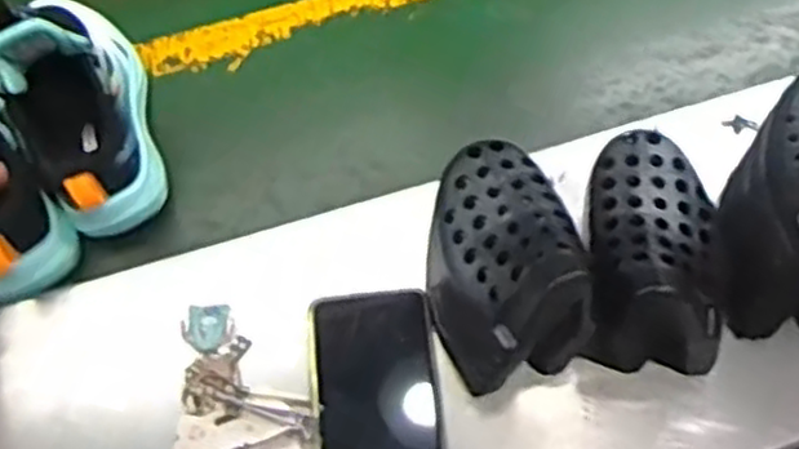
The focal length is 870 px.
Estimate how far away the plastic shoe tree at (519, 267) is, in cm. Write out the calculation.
Endpoints: (492, 139), (492, 392)
Real size: about 14.9 cm
Apparent size = 392 - 139 = 253 px
Distance from the camera = focal length * real size / apparent size = 870 * 14.9 / 253 = 51.2 cm
